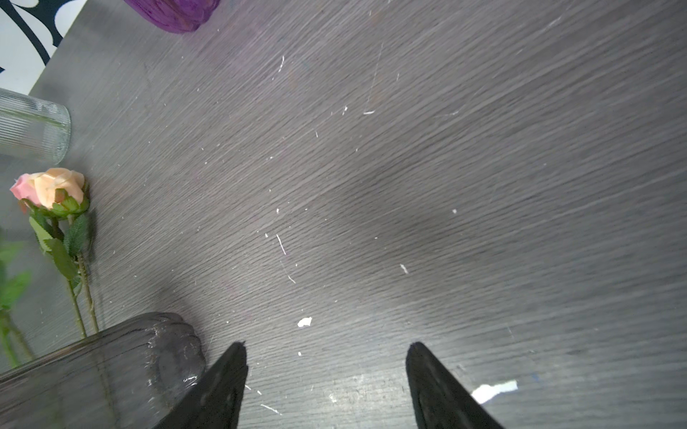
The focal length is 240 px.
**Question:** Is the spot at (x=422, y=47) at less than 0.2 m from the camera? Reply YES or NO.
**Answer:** YES

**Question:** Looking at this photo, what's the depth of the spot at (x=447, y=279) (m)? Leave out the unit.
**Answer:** 0.138

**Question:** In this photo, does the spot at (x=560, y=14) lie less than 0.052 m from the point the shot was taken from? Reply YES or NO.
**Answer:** NO

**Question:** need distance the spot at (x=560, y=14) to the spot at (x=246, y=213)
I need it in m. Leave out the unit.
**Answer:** 0.227

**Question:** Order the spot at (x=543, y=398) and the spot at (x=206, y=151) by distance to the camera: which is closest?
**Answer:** spot at (x=543, y=398)

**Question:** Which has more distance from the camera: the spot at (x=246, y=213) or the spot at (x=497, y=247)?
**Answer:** spot at (x=246, y=213)

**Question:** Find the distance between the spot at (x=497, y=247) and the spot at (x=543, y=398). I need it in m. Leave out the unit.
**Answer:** 0.071

